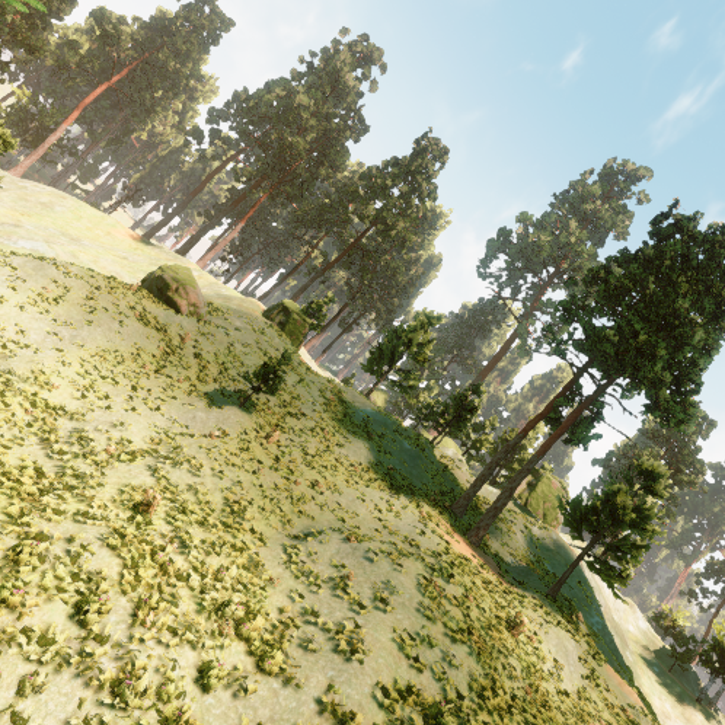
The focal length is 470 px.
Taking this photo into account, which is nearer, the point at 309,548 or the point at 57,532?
the point at 57,532

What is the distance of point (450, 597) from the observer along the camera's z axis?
54.2 ft

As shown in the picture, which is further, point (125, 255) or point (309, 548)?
point (125, 255)

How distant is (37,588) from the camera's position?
1090 cm

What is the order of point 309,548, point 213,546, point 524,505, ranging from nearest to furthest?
1. point 213,546
2. point 309,548
3. point 524,505

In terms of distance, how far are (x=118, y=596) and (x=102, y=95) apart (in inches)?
3191

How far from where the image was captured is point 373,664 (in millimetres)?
12660

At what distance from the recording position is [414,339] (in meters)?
39.1

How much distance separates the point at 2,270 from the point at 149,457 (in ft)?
43.6

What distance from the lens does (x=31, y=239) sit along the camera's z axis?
41084 millimetres

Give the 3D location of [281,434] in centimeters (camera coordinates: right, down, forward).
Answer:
(-405, 360, 2437)

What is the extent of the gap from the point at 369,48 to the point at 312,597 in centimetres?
7411

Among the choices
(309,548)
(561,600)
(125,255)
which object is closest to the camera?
(309,548)

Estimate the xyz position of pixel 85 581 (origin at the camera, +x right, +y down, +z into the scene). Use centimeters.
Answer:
(-642, 507, 1162)

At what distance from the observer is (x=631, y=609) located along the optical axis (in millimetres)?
43382

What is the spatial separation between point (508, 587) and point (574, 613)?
517 cm

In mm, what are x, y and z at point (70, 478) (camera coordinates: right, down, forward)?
(-9154, 3591, 15556)

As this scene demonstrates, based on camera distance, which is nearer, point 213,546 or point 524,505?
point 213,546

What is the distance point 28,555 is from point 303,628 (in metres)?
6.93

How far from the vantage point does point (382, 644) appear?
13399 millimetres

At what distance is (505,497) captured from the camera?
2595cm

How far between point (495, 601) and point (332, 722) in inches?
400

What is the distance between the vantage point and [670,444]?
189 feet
